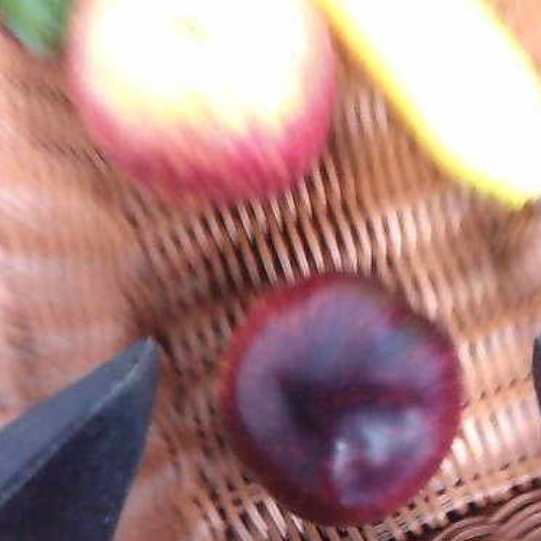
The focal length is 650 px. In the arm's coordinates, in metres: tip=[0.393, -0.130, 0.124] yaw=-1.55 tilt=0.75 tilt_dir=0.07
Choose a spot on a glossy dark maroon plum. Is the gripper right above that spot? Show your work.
Glossy dark maroon plum: pixel (342, 388)
Going straight down, the gripper lands at: (357, 373)
Gap right in the image ≈ -0.003 m
Gap up in the image ≈ -0.003 m
Image right, in the arm's axes = (cos(yaw), sin(yaw)) = (cos(-1.55), sin(-1.55)) = (0.021, -1.000)
Image up, in the arm's axes = (-sin(yaw), cos(yaw)) = (1.000, 0.021)
Move = gap right × image right + gap up × image up = -0.003 × (0.021, -1.000) + (-0.003) × (1.000, 0.021) = (-0.003, 0.003) m
New position = tip + move = (0.393, -0.130) + (-0.003, 0.003) = (0.390, -0.127) m
Length of the move = √((-0.003)² + 0.003²) = 0.004 m
Lined up (within 0.02 m)? 0.004 < 0.02, so yes
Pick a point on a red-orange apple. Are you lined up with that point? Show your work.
Red-orange apple: pixel (203, 67)
Going straight down, the gripper lands at: (357, 373)
Gap right in the image ≈ -0.037 m
Gap up in the image ≈ 0.071 m
Image right, in the arm's axes = (cos(yaw), sin(yaw)) = (cos(-1.55), sin(-1.55)) = (0.021, -1.000)
Image up, in the arm's axes = (-sin(yaw), cos(yaw)) = (1.000, 0.021)
Move = gap right × image right + gap up × image up = -0.037 × (0.021, -1.000) + 0.071 × (1.000, 0.021) = (0.070, 0.038) m
New position = tip + move = (0.393, -0.130) + (0.070, 0.038) = (0.463, -0.092) m
Length of the move = √(0.070² + 0.038²) = 0.080 m
Lined up (within 0.02 m)? 0.080 ≥ 0.02, so no
